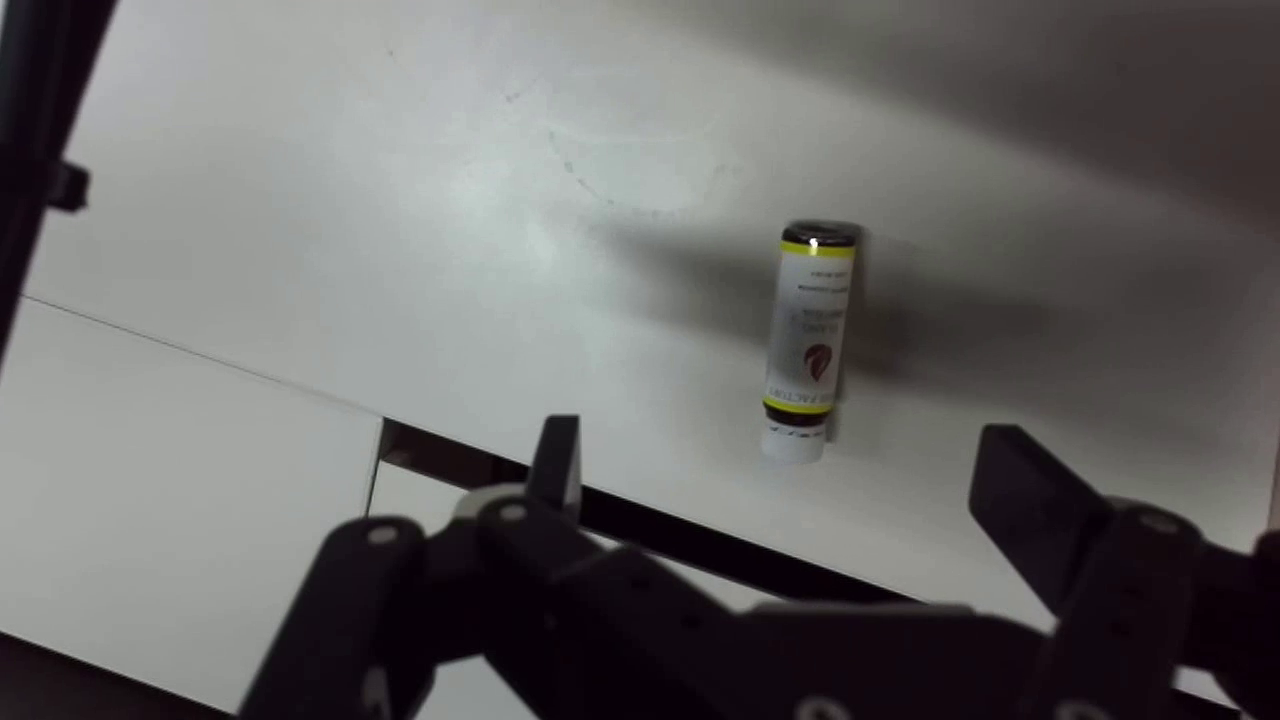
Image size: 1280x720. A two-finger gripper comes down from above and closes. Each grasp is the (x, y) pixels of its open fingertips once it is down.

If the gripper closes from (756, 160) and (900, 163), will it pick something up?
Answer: No

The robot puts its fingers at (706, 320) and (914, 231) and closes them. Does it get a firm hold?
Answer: Yes

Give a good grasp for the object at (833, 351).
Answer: [[736, 336], [869, 350]]

